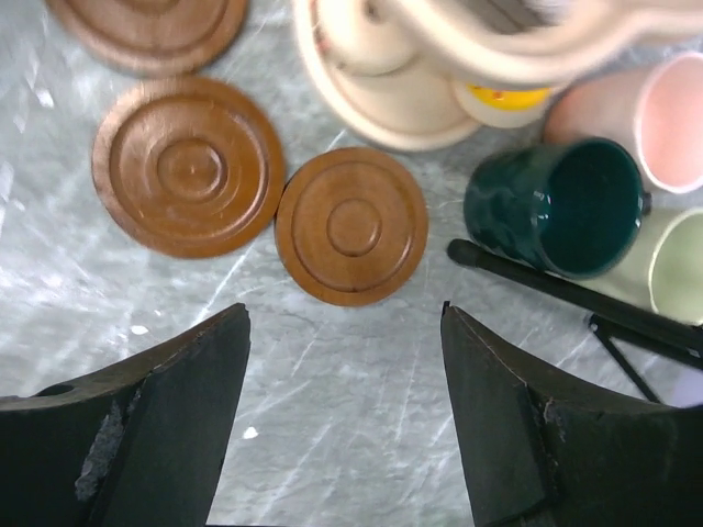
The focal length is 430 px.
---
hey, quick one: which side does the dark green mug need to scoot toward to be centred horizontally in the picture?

left

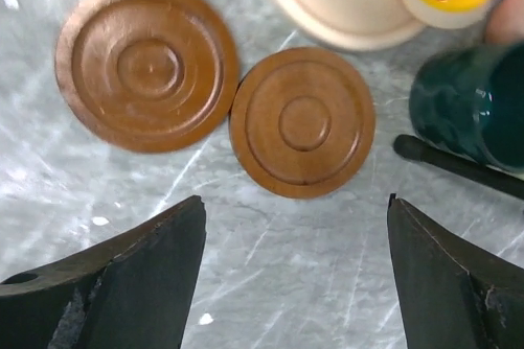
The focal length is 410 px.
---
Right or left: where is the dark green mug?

right

